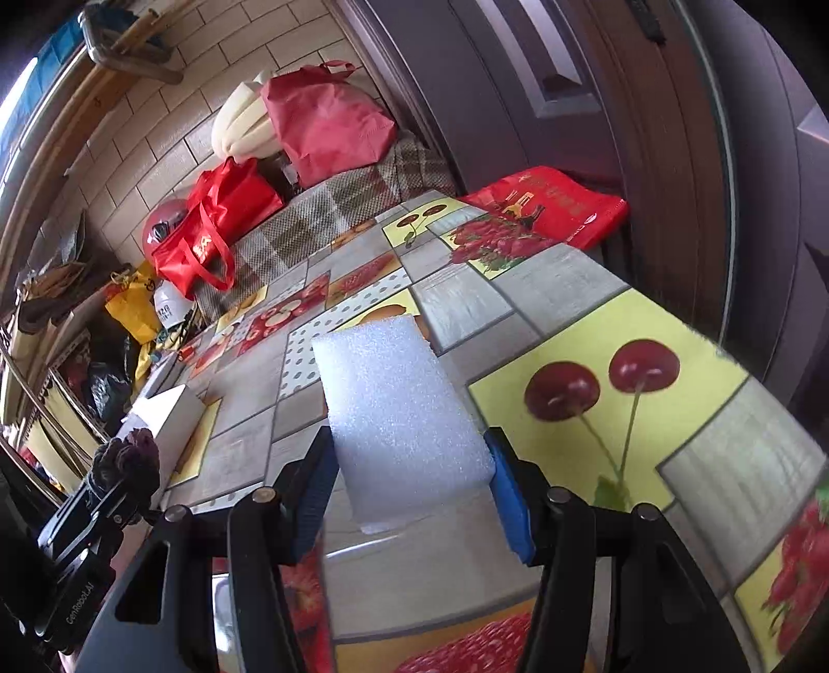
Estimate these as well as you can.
Looking at the white foam block located at (413,452), how wide is it?
(1) 8.6 cm (2) 4.8 cm
-> (2)
distance from camera to the white foam block located at (413,452)?
(1) 10.3 cm (2) 5.3 cm
-> (1)
